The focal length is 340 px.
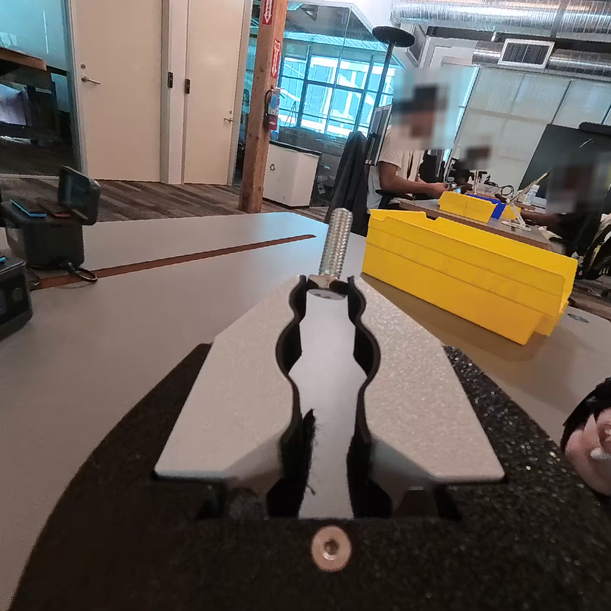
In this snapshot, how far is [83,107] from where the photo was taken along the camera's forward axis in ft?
11.218

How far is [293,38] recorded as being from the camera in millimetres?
5015

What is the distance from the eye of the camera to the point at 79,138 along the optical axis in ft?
11.378

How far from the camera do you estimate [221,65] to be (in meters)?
4.487

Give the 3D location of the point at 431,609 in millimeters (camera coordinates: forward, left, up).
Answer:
(42, -17, -39)

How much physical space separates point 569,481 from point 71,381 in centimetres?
26.2

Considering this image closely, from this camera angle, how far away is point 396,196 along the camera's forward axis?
2.163 meters

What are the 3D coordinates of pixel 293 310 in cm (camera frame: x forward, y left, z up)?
(11.0, 0.3, -0.2)

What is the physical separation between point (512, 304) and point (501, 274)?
0.041 metres

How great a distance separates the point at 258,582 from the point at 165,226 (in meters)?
0.594

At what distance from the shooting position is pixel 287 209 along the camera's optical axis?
4.637m

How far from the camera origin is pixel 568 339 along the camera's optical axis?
1.577 ft

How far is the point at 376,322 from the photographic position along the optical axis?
10.3cm

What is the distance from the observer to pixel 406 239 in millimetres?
494

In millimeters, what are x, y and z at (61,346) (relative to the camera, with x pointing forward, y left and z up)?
(258, 174, -30)
